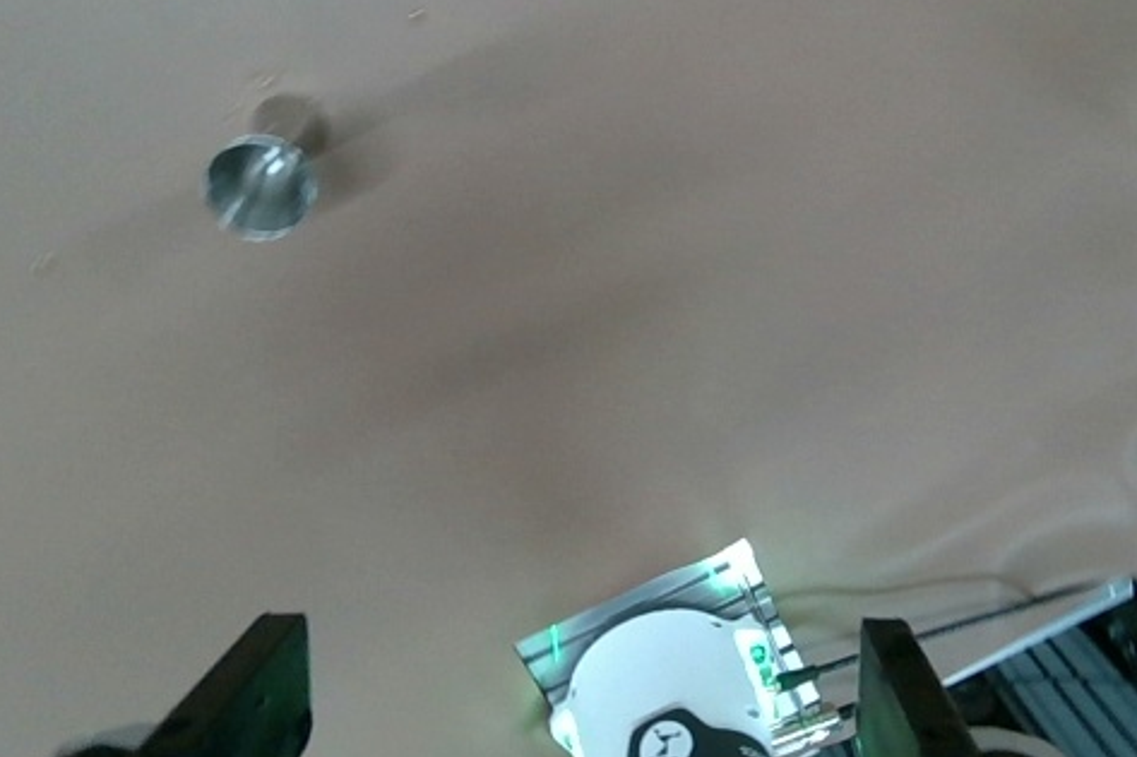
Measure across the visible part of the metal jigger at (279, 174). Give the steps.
Actual size ≈ 4.4 cm
Endpoints: (239, 139), (314, 204)
Apparent size = √((314 - 239)² + (204 - 139)²) = 99 px
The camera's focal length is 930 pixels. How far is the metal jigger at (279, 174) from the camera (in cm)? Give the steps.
Distance = focal length · actual size / apparent size = 930 · 4.4 / 99 = 41.3 cm
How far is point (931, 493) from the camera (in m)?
0.750
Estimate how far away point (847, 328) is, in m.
0.671
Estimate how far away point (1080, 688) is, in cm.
150.0
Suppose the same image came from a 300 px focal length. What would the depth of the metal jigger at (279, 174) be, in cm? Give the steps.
Distance = focal length · actual size / apparent size = 300 · 4.4 / 99 = 13.3 cm
